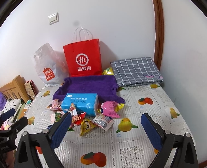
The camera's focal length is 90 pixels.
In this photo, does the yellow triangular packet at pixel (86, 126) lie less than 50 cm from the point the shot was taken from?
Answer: yep
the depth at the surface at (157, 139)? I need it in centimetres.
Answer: 5.6 cm
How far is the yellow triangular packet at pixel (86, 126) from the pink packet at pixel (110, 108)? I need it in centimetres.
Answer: 10.7 cm
